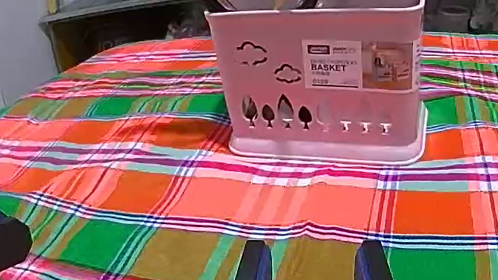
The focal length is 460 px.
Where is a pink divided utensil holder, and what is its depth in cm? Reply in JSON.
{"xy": [322, 83], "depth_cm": 30.4}
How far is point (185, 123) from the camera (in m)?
0.388
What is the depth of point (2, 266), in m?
0.139
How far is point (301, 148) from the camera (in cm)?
33.1
